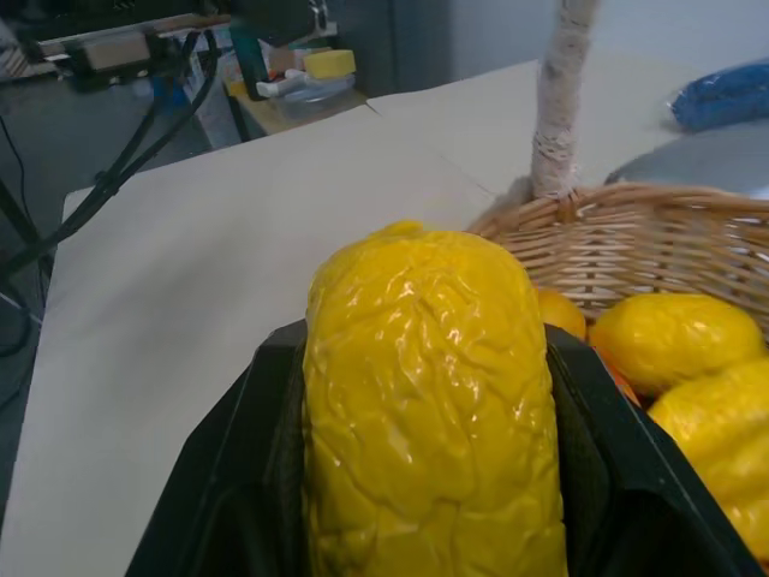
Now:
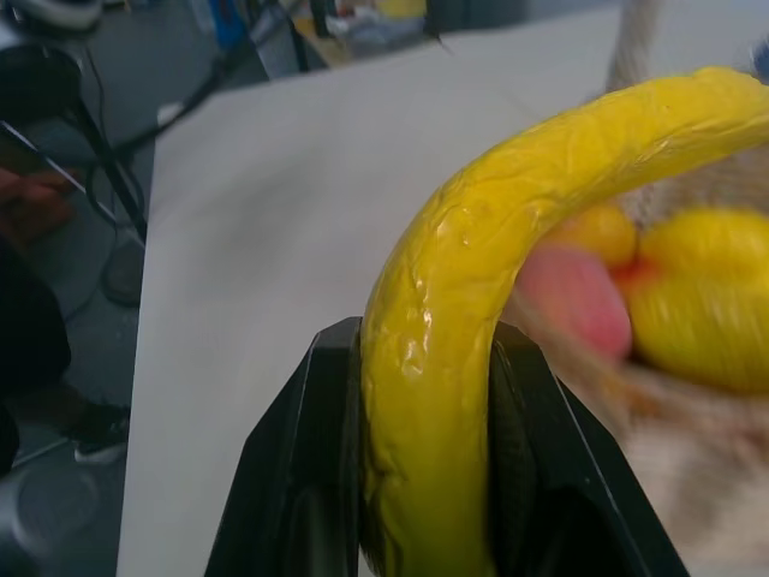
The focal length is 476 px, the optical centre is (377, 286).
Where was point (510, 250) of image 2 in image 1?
moved
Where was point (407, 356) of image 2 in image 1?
moved
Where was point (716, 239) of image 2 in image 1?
[670, 320]
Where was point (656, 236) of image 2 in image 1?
[606, 318]
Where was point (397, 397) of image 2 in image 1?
moved
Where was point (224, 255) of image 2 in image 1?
[133, 367]
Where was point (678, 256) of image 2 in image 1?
[632, 342]
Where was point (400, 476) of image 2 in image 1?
moved
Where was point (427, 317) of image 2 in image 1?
moved
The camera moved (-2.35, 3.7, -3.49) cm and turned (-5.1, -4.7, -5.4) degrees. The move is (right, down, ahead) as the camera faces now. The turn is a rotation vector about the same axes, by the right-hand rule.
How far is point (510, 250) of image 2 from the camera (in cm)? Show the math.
In image 1: it moved, so can't triangulate
Depth: about 7.2 cm
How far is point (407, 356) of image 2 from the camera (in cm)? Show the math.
In image 1: it moved, so can't triangulate
Depth: about 6.5 cm
